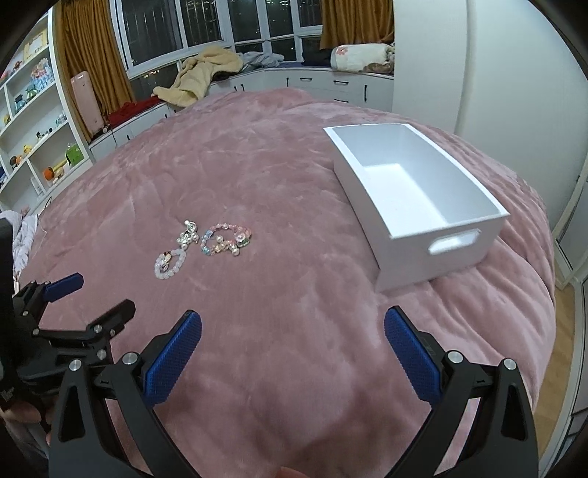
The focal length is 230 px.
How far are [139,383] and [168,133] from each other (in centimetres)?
102.6

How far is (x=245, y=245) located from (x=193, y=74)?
209.1cm

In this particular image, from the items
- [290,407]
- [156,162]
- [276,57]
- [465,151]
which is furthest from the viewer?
[276,57]

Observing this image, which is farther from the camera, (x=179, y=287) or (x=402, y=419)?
(x=179, y=287)

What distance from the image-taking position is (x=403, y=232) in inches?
7.55

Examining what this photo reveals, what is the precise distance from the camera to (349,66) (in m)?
1.218

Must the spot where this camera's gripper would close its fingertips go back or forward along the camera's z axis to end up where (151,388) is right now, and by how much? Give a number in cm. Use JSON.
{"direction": "back", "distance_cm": 7.6}

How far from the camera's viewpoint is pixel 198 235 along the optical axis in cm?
36.3

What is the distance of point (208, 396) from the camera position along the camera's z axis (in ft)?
0.649

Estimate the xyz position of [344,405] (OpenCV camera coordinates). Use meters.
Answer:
(0.049, 0.157, 0.175)

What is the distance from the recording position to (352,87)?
1.366m

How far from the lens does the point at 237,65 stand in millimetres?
1586

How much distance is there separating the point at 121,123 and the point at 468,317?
206.4cm

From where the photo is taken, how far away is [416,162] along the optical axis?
372 millimetres

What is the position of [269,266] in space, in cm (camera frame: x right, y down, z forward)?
(-3.3, 2.9, 30.3)

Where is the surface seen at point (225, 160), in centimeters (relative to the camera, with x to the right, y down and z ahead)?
(-16.5, -20.2, 49.9)

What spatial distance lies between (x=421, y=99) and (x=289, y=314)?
1232 mm

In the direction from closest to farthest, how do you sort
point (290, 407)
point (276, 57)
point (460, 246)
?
1. point (290, 407)
2. point (460, 246)
3. point (276, 57)

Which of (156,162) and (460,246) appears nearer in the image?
(460,246)

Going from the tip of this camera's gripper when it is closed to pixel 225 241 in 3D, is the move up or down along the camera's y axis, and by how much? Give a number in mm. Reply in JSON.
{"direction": "up", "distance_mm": 42}

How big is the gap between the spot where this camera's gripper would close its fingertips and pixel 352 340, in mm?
128

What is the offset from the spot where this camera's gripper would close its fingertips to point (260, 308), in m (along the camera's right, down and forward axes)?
(-0.043, 0.041, 0.134)

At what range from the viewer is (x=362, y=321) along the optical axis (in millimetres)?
233

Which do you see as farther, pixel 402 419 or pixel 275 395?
pixel 275 395

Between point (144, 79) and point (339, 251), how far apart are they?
246.9 centimetres

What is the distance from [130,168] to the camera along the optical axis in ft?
1.724

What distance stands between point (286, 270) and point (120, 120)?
1879 millimetres
